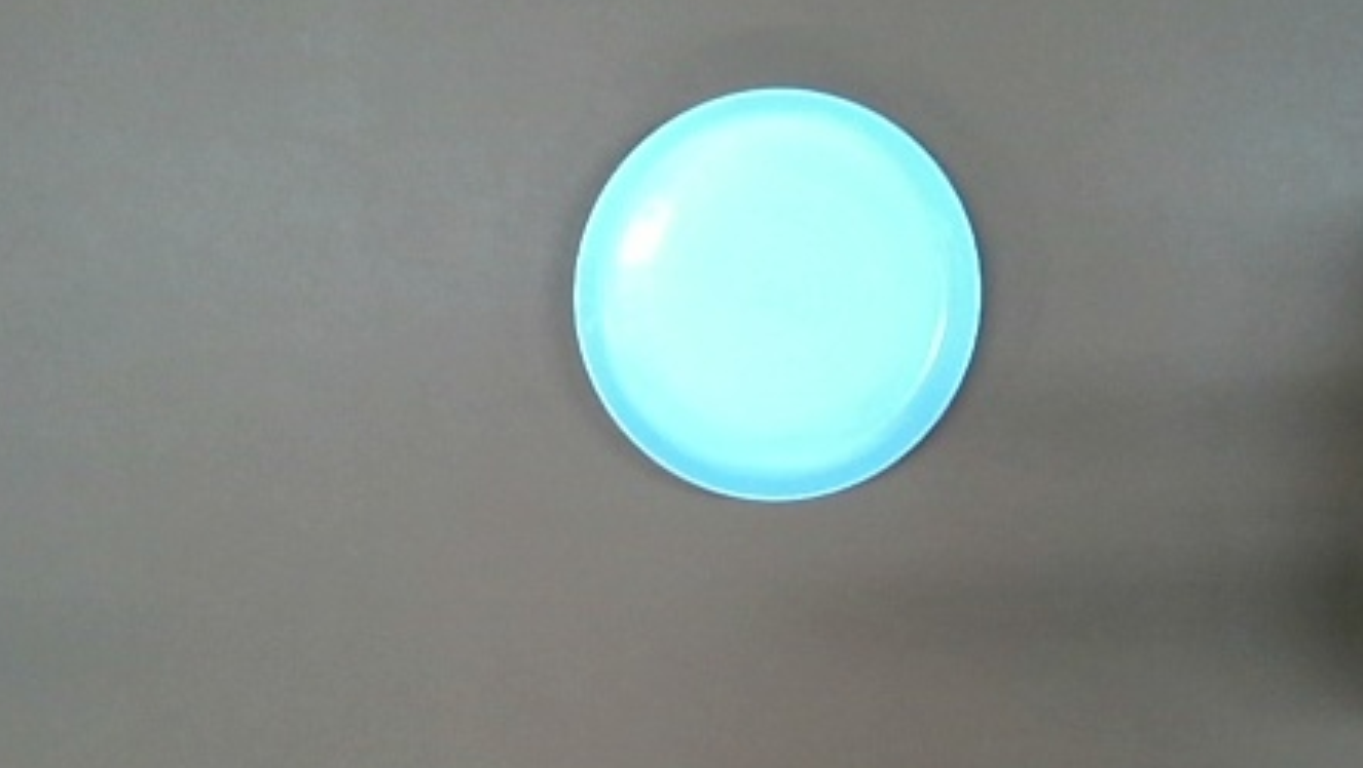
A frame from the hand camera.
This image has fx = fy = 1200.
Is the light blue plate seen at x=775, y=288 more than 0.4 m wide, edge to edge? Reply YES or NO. NO
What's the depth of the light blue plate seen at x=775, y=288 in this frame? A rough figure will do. 0.56 m
